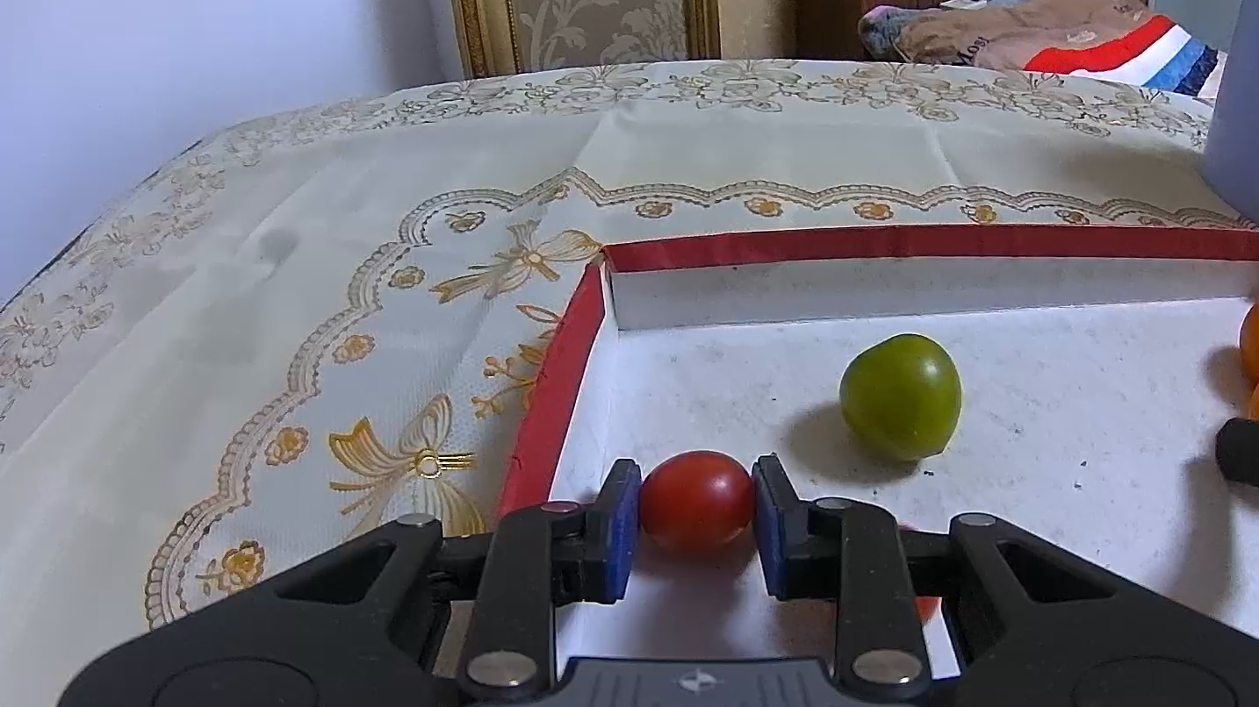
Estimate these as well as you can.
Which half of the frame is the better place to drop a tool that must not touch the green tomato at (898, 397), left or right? Left.
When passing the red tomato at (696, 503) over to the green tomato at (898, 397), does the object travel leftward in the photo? No.
